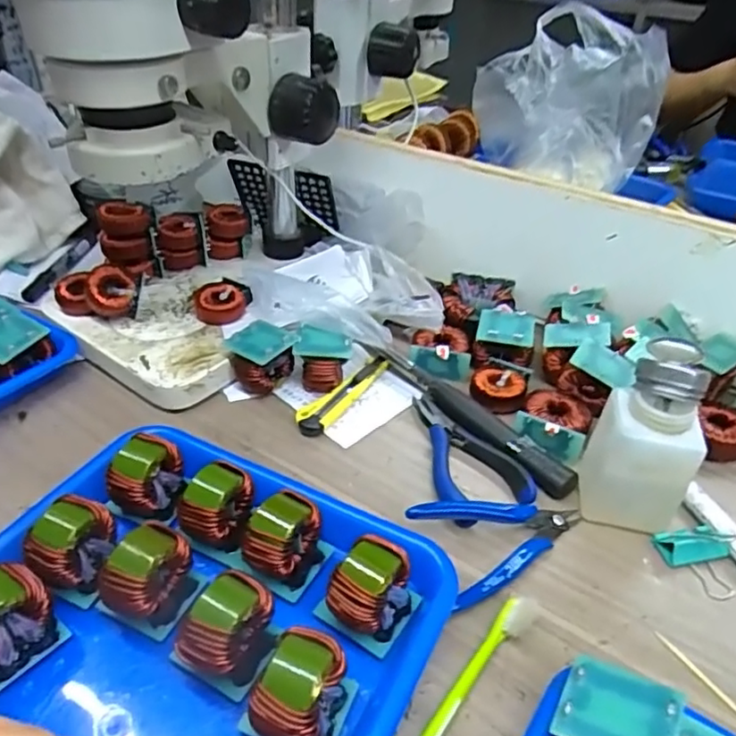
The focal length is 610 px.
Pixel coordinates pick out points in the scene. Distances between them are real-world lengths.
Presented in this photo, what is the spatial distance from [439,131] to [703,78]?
54.9 centimetres

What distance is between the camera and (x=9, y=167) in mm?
651

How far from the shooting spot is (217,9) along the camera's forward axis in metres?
0.386

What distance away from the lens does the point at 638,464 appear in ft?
1.256

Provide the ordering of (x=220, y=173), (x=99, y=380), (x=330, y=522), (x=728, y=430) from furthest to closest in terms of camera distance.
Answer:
(x=220, y=173) → (x=99, y=380) → (x=728, y=430) → (x=330, y=522)

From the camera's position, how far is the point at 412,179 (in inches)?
24.36

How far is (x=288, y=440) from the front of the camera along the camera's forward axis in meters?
0.467

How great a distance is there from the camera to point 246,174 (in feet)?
2.147

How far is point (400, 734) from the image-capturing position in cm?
30.0

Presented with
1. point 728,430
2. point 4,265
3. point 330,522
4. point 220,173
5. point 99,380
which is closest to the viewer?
point 330,522

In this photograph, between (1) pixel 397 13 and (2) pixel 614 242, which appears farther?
(1) pixel 397 13

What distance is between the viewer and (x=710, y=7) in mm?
1234

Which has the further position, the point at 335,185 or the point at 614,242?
the point at 335,185

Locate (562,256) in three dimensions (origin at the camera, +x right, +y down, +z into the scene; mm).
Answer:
(175, -100, 573)

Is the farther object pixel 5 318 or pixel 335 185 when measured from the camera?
pixel 335 185

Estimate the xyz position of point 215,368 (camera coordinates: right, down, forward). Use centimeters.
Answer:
(-12.4, 0.1, 49.3)

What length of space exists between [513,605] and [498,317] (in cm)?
26.6

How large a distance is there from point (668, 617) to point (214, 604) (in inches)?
10.46

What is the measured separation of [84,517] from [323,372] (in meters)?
0.218

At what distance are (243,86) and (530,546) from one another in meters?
0.403

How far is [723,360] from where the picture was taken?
49.7cm

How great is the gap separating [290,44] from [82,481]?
378 mm

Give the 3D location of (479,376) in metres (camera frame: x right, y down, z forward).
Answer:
(0.090, 0.008, 0.508)
